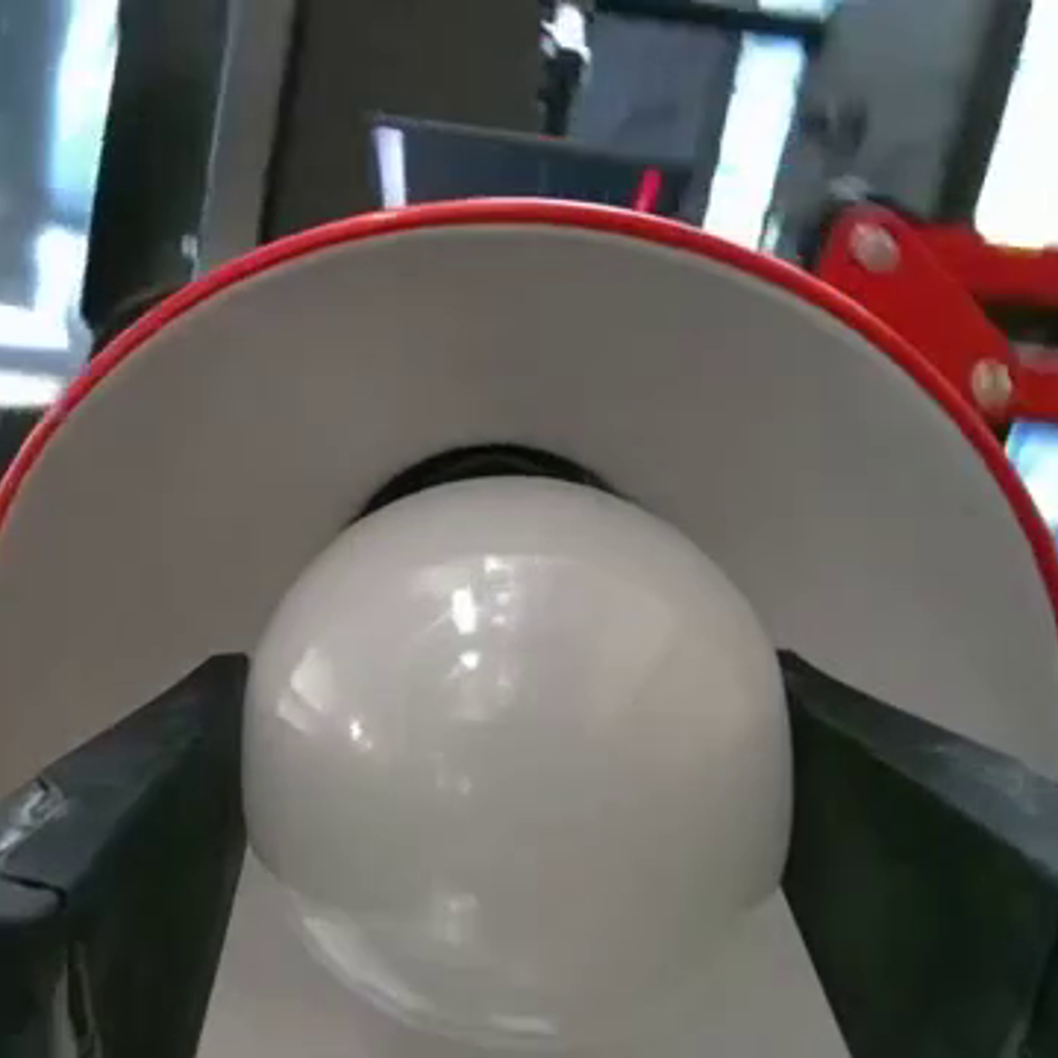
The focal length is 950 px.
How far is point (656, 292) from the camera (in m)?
0.108
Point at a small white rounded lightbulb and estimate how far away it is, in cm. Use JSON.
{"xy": [518, 718], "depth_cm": 8.5}
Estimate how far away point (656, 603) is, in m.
0.089
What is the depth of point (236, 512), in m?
0.125
